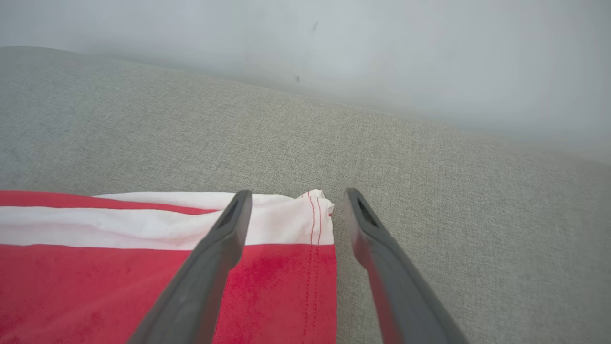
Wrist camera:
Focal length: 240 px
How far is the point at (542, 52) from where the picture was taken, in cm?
About 24.9 centimetres
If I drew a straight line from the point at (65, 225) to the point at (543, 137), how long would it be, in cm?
About 55.8 centimetres
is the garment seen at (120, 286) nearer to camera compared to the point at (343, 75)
Yes
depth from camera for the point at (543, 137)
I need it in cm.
About 32.9 centimetres
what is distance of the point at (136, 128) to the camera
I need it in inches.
About 9.0 inches
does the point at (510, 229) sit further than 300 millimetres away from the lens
No
